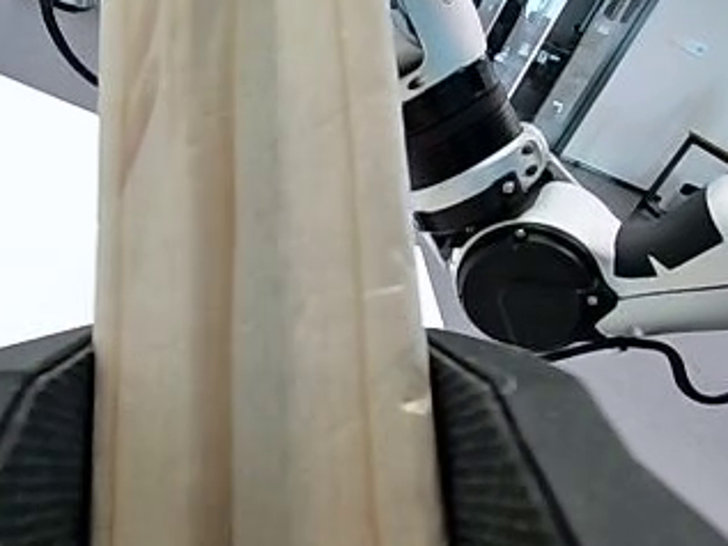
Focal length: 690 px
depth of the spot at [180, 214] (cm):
9
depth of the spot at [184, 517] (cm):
8
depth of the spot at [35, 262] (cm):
44
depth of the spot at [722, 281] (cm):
34
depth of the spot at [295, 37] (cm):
10
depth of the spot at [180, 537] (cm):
8
